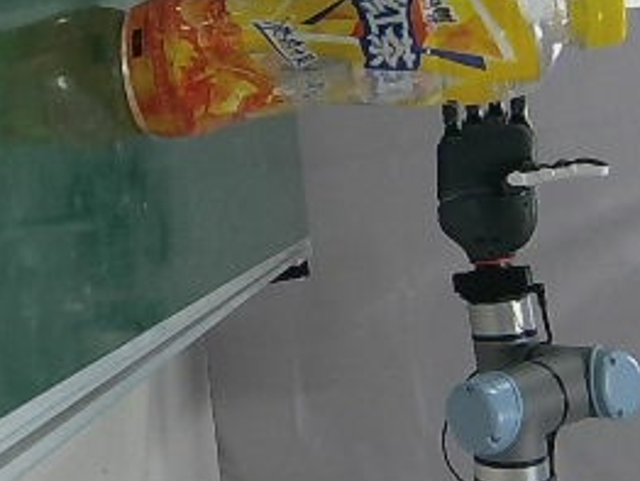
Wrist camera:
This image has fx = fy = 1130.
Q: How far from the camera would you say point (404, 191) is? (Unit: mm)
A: Maybe 1637 mm.
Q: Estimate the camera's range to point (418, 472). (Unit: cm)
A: It's roughly 166.2 cm from the lens.
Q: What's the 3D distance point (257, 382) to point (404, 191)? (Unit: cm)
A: About 35.0 cm.
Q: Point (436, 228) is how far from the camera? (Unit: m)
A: 1.638 m, roughly.
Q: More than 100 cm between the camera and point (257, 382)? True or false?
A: True
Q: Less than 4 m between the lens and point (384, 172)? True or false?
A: True
